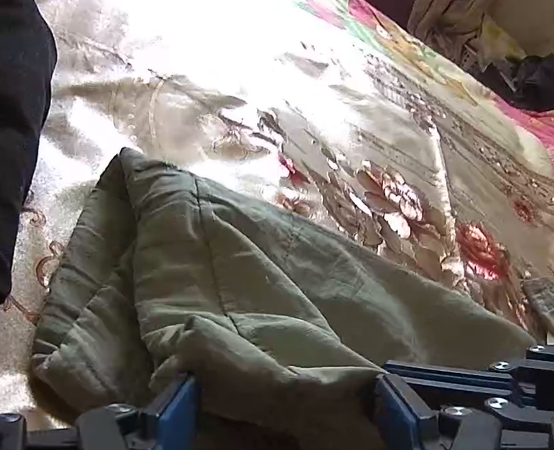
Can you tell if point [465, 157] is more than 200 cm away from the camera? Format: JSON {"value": false}
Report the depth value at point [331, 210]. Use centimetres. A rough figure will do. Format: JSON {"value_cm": 41}
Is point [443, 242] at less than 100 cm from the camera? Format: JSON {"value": true}
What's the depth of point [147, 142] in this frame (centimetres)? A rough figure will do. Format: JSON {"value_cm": 35}
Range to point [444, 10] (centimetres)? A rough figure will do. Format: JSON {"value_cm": 211}
